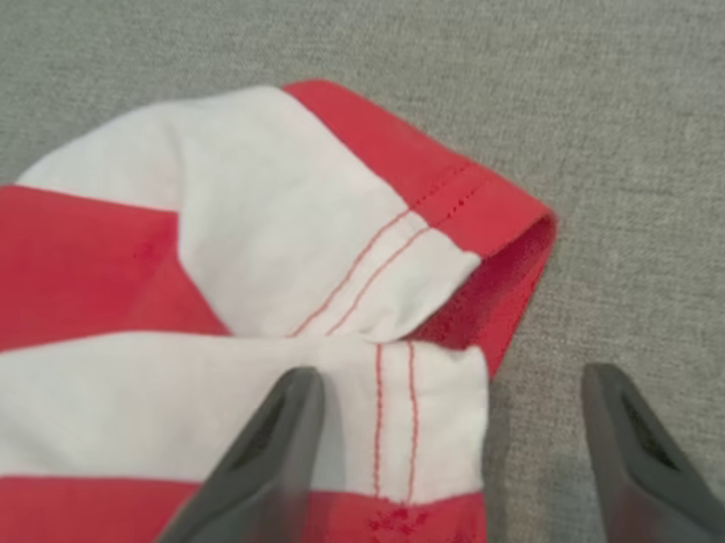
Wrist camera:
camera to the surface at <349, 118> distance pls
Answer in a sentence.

The surface at <349, 118> appears at a camera distance of 12.8 cm.

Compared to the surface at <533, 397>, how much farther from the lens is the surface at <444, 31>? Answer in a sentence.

Depth-wise, the surface at <444, 31> exceeds the surface at <533, 397> by 4.9 cm.

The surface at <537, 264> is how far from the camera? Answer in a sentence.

The distance from the camera to the surface at <537, 264> is 13.5 cm.

